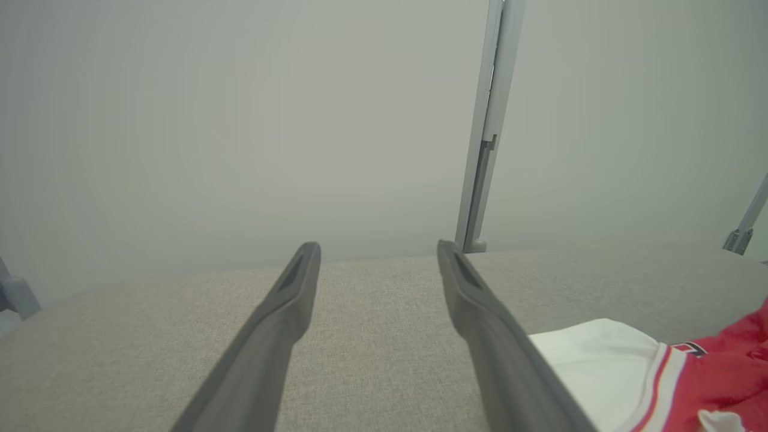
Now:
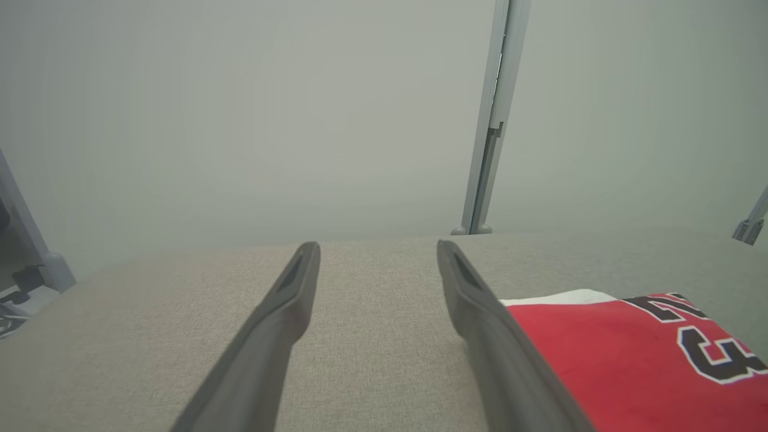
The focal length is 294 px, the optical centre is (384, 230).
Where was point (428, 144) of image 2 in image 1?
[420, 156]
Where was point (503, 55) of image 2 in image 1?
[496, 64]
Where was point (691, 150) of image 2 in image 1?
[684, 160]
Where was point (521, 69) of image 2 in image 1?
[515, 78]
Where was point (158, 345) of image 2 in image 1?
[108, 404]
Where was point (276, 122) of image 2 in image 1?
[258, 133]
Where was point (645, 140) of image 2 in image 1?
[640, 149]
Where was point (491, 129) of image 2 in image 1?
[484, 142]
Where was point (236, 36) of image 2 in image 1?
[213, 42]
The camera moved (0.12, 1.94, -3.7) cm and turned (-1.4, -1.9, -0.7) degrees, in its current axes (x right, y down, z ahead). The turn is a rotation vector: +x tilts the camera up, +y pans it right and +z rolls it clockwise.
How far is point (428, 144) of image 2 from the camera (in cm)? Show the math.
Match in image 1: (420, 156)
Lens distortion: small
Without the rotation = (420, 156) rotated by (1.4, 1.9, 0.7) degrees = (431, 148)
Disparity in y = 148 - 144 = 4 px, too small to triangulate
Estimated depth ≈ 66.5 cm
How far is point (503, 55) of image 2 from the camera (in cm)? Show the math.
Match in image 1: (496, 64)
Lens distortion: small
Without the rotation = (496, 64) rotated by (1.4, 1.9, 0.7) degrees = (511, 54)
Disparity in x = 511 - 503 = 8 px, too small to triangulate
Estimated depth ≈ 61.7 cm
